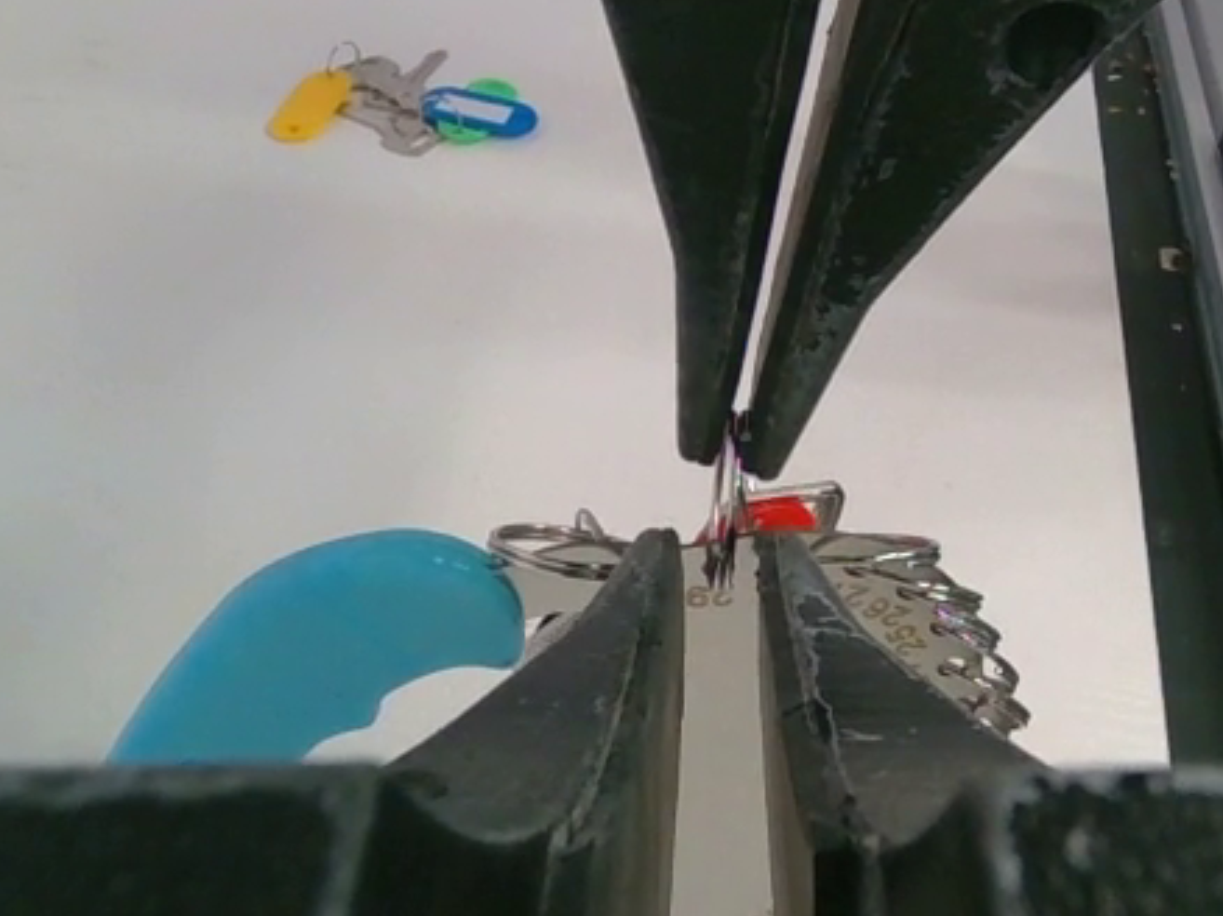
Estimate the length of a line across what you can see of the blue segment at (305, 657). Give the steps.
True size ≈ 2.6 cm
Edges: (266, 568), (339, 732)
Size in pixels = sqrt((339 - 266)^2 + (732 - 568)^2) = 180 px
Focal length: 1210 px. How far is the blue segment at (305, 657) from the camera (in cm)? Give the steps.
Distance from the camera = focal length * true size / size in pixels = 1210 * 2.6 / 180 = 17.5 cm
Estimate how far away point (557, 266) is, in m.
0.436
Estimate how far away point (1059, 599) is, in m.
0.346
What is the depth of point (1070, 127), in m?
0.530
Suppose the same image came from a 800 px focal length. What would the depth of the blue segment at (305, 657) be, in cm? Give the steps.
Distance from the camera = focal length * true size / size in pixels = 800 * 2.6 / 180 = 11.6 cm
